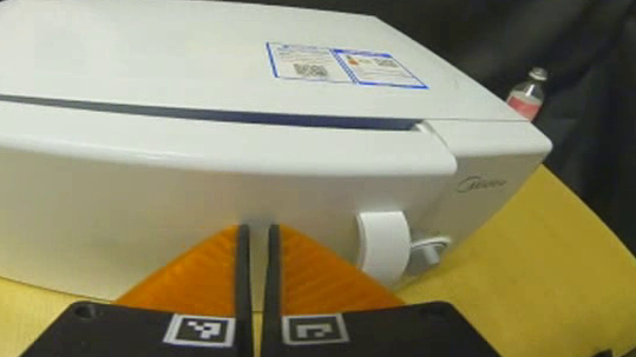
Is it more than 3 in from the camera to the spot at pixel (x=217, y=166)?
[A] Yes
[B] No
A
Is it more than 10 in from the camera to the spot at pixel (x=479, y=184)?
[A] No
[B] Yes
A
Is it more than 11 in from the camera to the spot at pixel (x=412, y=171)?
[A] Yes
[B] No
B
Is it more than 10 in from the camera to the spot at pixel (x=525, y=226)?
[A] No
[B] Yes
B
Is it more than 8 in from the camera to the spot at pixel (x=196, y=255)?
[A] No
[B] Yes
A
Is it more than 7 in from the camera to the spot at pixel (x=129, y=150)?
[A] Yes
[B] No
B
